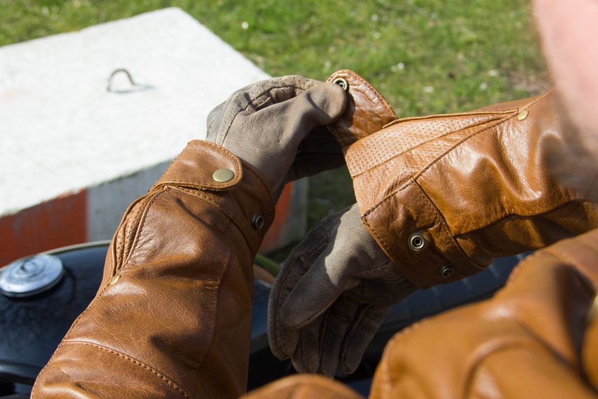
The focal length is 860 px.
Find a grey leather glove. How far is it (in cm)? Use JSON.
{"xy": [332, 296], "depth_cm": 74.2}
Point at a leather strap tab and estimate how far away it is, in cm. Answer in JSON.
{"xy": [362, 113], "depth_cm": 79.7}
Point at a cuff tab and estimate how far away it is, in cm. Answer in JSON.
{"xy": [203, 169], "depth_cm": 71.9}
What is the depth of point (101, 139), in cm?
114.7
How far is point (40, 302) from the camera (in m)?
0.81
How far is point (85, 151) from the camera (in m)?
1.12
